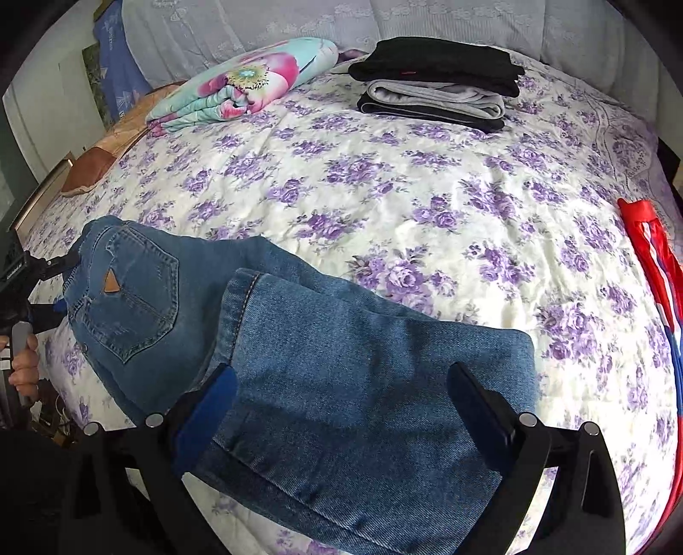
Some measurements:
1. Depth order question: does the spot at pixel [356, 342] come after the folded blanket @ [239, 81] going away from the camera? (Y/N)
N.
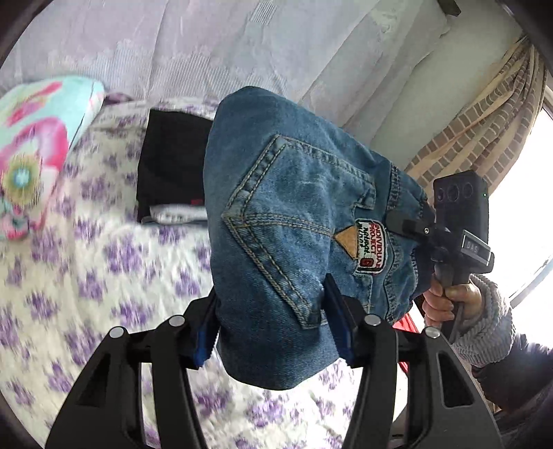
2. Depth order question: does the bed @ [103, 276] come after the spot at pixel [342, 77] going away from the camera? (Y/N)
N.
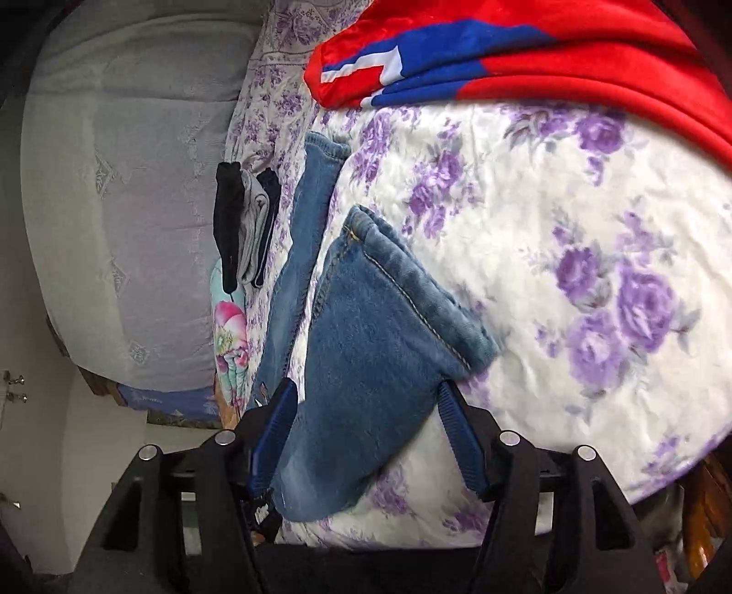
3. Depth order question: does the folded clothes @ [243, 229] come after the spot at pixel [357, 523] going away from the camera? (Y/N)
Y.
